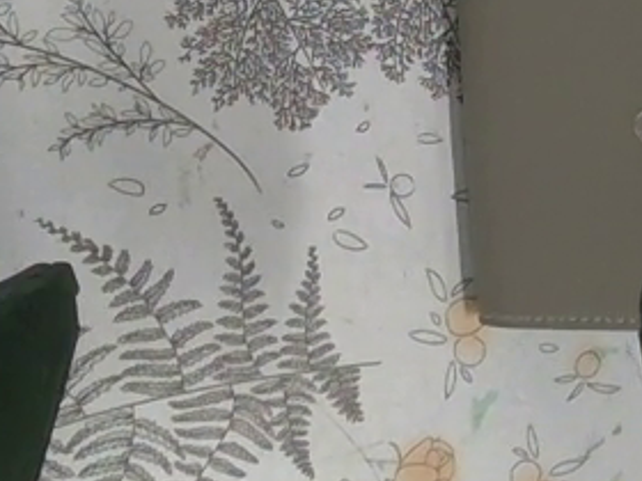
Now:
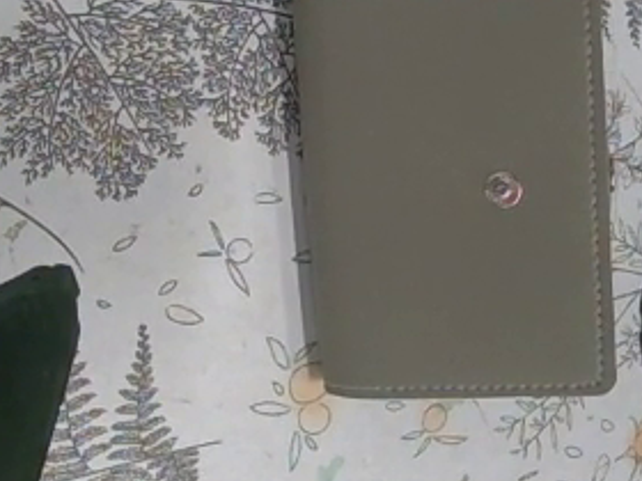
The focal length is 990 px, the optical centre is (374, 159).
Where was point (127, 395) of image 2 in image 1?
[296, 309]
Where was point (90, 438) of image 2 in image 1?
[263, 345]
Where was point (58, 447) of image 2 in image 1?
[233, 355]
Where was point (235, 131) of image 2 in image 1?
[400, 75]
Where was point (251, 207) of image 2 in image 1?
[413, 145]
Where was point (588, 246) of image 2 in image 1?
out of view
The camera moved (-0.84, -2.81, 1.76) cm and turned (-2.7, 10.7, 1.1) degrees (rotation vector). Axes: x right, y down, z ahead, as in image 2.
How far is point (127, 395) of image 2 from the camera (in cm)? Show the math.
In image 1: (296, 309)
Lens distortion: small
With the camera's turn undone = (296, 309) rotated by (2.7, -10.7, -1.1) degrees = (109, 269)
Parallax in y = 269 - 395 = -126 px
Pixels from centre = 269 - 159 = 110 px
Depth = (focal length × move down - pixels from centre × move ahead) / parallax = (990 × (-2.81) - 110 × 1.76) / (-126) = (-2781.9 - 193.6) / (-126) = -2975.5 / (-126) = 23.6 cm
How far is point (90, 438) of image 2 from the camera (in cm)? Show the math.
In image 1: (263, 345)
Lens distortion: small
With the camera's turn undone = (263, 345) rotated by (2.7, -10.7, -1.1) degrees = (74, 307)
Parallax in y = 307 - 438 = -131 px
Pixels from centre = 307 - 159 = 148 px
Depth = (focal length × move down - pixels from centre × move ahead) / parallax = (990 × (-2.81) - 148 × 1.76) / (-131) = (-2781.9 - 260.48) / (-131) = -3042.38 / (-131) = 23.2 cm
